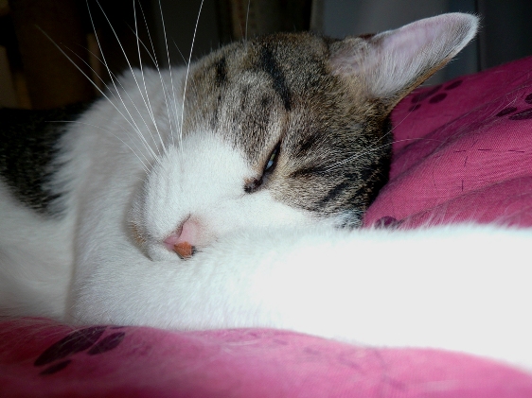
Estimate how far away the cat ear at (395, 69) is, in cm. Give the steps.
Edges: (330, 64), (478, 26)
Actual size ≈ 7.8 cm
Size in pixels = √((478 - 330)² + (64 - 26)²) = 153 px
Focal length ≈ 430 px
Depth = focal length · actual size / size in pixels = 430 · 7.8 / 153 = 21.9 cm
